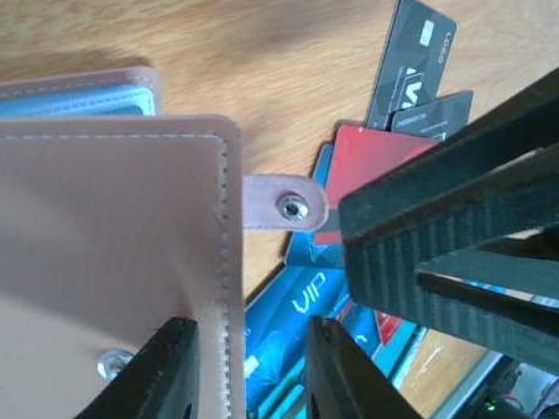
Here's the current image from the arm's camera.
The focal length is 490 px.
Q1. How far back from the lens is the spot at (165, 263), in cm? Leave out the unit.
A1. 8.9

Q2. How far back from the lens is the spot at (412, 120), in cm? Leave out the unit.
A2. 24.0

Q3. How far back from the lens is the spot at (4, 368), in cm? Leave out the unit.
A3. 10.5

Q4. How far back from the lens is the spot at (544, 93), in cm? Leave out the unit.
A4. 12.6

